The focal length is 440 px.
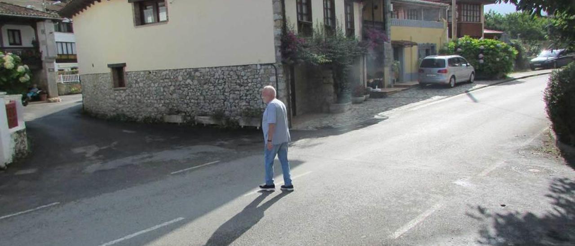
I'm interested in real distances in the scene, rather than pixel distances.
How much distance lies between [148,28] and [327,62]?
716 cm

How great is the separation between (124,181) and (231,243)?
420 centimetres

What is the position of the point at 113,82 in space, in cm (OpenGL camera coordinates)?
(-753, 174, -1900)

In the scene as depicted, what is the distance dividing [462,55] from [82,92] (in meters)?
21.1

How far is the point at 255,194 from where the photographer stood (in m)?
6.61

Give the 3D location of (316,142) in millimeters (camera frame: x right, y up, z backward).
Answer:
(737, -505, -11328)

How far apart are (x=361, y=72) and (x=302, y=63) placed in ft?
20.3

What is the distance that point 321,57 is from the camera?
15.1 m

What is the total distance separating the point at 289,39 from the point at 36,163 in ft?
26.6

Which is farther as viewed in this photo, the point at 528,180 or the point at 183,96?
the point at 183,96

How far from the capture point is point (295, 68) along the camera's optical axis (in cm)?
1703

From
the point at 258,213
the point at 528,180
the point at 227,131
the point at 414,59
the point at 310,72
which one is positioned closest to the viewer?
the point at 258,213

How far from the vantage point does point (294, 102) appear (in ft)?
55.4

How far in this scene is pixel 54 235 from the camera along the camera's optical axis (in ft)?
17.1

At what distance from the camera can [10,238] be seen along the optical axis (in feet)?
17.2

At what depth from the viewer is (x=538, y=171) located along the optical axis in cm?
738

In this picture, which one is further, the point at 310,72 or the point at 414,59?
the point at 414,59

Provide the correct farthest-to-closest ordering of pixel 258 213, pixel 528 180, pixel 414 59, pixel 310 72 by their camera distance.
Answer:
pixel 414 59 > pixel 310 72 > pixel 528 180 > pixel 258 213

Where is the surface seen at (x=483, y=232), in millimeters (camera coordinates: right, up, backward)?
(2147, -1205, -4809)

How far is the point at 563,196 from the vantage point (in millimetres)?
6035

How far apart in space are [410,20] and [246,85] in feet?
50.3

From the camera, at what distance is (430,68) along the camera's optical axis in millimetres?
22250

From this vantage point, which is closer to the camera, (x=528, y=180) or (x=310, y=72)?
(x=528, y=180)
